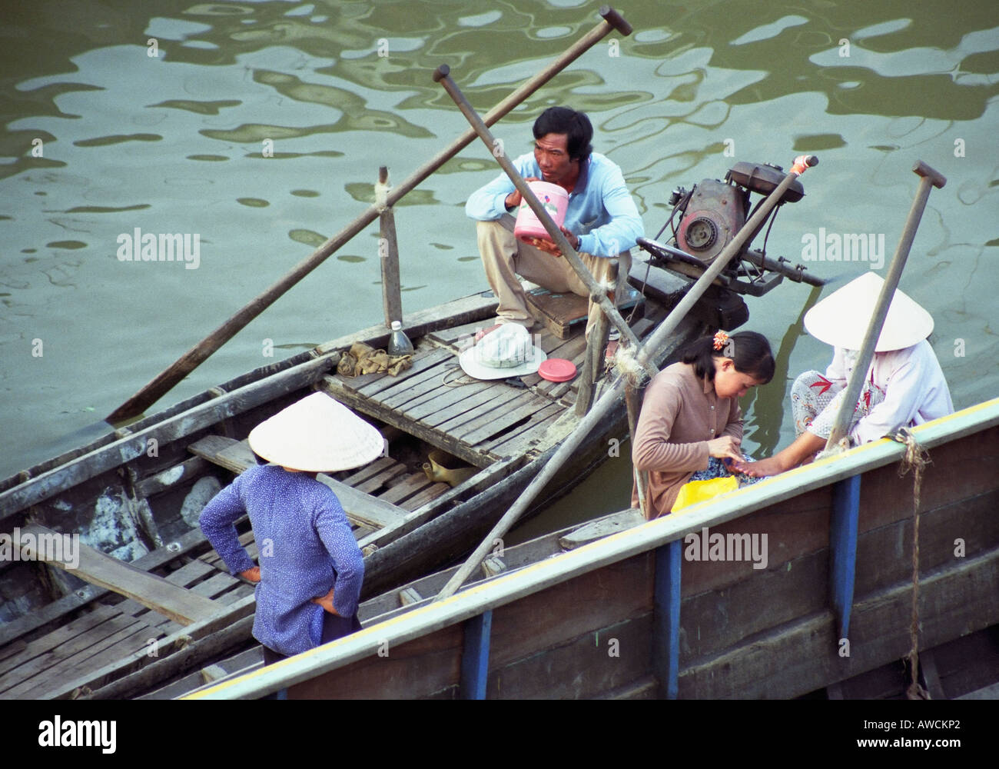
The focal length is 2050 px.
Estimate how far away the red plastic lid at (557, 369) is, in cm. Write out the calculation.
Endpoints: (537, 370), (577, 370)
Physical span ≈ 20.8 cm
Apparent span = 577 - 537 = 40 px
Distance from the camera = focal length · physical span / apparent span = 2050 · 20.8 / 40 = 1066.0 cm
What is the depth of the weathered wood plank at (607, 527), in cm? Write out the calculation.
Endpoints: (559, 543), (641, 514)
Physical span ≈ 35.6 cm
Apparent span = √((641 - 559)² + (543 - 514)²) = 87 px
Distance from the camera = focal length · physical span / apparent span = 2050 · 35.6 / 87 = 838.9 cm
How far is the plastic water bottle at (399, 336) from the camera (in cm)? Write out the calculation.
Endpoints: (399, 320), (399, 356)
Physical span ≈ 19.7 cm
Apparent span = 356 - 320 = 36 px
Distance from the camera = focal length · physical span / apparent span = 2050 · 19.7 / 36 = 1121.8 cm
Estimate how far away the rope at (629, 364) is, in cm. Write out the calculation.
Endpoints: (621, 345), (638, 388)
Physical span ≈ 18.2 cm
Apparent span = √((638 - 621)² + (388 - 345)²) = 46 px
Distance from the camera = focal length · physical span / apparent span = 2050 · 18.2 / 46 = 811.1 cm
